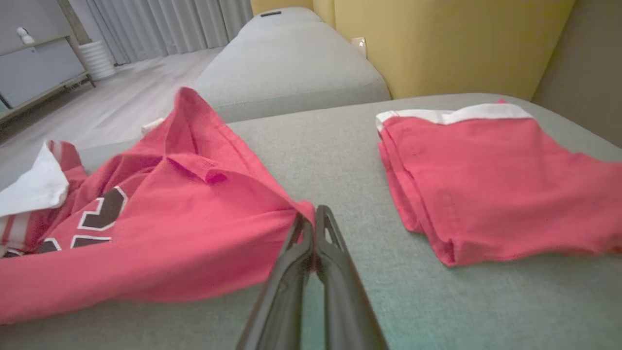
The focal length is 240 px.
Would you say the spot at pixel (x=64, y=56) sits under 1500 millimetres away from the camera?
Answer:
No.
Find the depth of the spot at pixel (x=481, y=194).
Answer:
Approximately 159 millimetres.
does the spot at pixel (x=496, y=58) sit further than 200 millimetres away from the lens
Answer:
Yes.
